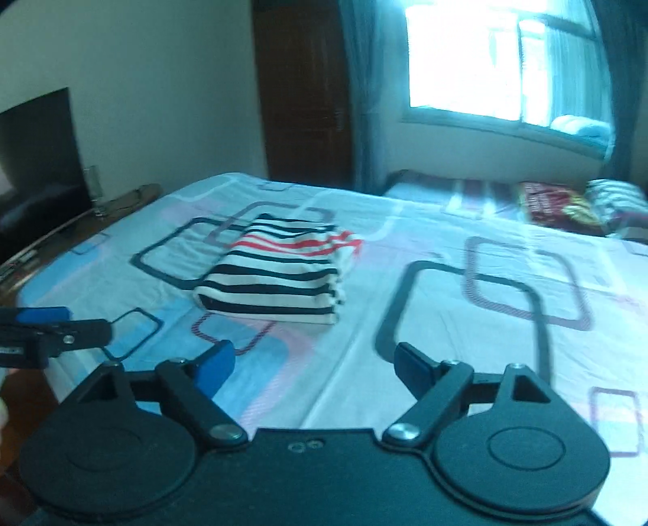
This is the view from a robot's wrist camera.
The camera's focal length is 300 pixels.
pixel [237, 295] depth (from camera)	0.43m
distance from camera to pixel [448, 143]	1.80m
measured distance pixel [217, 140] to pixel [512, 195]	2.11m
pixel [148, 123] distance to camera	1.46m
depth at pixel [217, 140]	2.00m
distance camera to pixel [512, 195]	1.60m
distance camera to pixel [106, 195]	1.37m
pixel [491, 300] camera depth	0.43m
